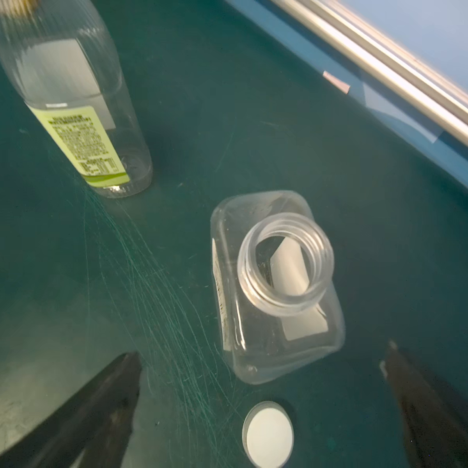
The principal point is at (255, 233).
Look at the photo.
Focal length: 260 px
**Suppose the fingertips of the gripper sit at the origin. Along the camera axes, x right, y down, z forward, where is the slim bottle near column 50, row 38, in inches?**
(-4.6, -5.5, 1.8)

